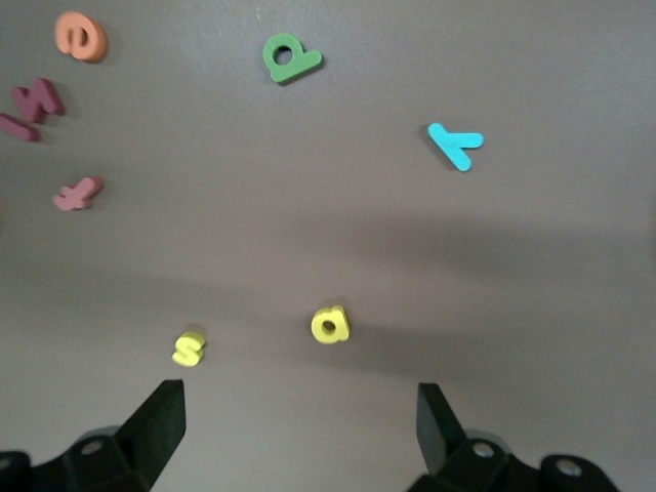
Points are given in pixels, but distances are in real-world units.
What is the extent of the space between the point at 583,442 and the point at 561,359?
3.01 inches

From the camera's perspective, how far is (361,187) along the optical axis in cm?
25.9

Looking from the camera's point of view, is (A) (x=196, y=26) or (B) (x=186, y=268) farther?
(B) (x=186, y=268)

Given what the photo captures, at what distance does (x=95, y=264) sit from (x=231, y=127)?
5.73 inches

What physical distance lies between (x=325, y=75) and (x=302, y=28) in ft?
0.097

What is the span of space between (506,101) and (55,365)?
0.386 meters

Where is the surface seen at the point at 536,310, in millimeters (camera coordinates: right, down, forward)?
(143, 43, 274)

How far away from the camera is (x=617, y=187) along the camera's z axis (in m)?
0.247

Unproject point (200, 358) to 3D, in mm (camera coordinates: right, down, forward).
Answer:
(-101, 86, 306)

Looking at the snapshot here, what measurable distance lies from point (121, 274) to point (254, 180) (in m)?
0.125

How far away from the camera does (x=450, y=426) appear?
0.117 m

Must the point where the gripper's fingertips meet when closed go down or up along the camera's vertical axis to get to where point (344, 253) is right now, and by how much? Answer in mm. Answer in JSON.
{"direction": "up", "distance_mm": 56}

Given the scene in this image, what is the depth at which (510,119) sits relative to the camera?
24.0cm

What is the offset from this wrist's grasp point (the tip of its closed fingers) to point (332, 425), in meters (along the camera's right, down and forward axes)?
(0.012, 0.083, 0.152)

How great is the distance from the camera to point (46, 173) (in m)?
0.273

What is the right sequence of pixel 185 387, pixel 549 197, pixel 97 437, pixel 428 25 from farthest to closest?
1. pixel 185 387
2. pixel 549 197
3. pixel 428 25
4. pixel 97 437

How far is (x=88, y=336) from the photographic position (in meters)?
0.308

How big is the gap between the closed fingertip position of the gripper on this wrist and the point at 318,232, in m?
0.127

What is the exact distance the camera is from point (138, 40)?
0.799 ft

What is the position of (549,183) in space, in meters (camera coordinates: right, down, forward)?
(0.139, -0.040, 0.249)

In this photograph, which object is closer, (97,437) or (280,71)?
(97,437)

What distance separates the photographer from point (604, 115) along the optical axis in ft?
0.773

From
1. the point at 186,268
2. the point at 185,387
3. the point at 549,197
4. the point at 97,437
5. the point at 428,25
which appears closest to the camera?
the point at 97,437

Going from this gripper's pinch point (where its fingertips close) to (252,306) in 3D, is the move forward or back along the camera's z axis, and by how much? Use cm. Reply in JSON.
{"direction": "forward", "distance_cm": 12.6}

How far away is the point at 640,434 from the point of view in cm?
29.5

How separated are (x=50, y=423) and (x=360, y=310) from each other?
0.941 feet

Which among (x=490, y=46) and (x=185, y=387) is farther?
(x=185, y=387)
